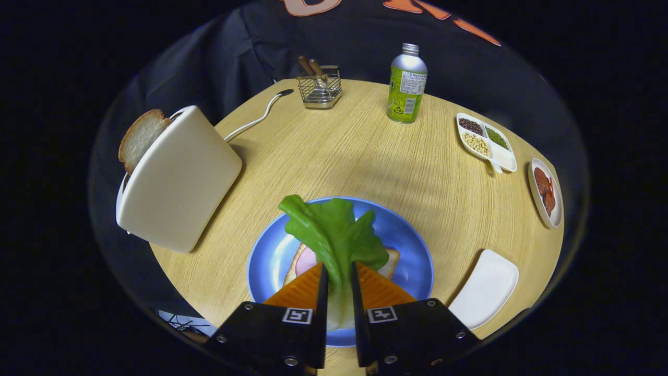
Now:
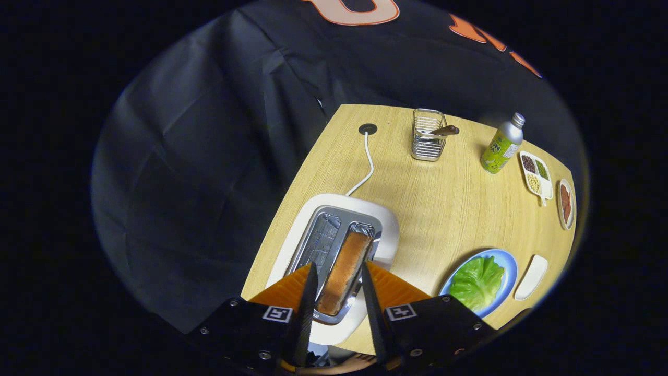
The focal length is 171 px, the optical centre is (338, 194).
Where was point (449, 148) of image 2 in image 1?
[352, 101]
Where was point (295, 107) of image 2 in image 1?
[251, 84]
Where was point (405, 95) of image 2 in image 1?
[346, 71]
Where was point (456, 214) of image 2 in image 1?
[323, 153]
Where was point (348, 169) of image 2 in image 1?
[248, 121]
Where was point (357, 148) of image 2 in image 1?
[266, 106]
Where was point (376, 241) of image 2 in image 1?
moved
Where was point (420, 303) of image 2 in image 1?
on the gripper
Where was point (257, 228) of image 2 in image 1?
hidden
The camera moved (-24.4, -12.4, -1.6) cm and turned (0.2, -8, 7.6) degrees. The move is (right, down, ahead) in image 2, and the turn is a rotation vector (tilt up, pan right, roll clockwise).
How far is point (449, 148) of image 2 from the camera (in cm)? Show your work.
Match in image 1: (352, 101)
Lens distortion: too large to triangulate
Depth ≈ 36.8 cm
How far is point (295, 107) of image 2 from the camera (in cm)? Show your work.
Match in image 1: (251, 84)
Lens distortion: too large to triangulate
Depth ≈ 72.1 cm
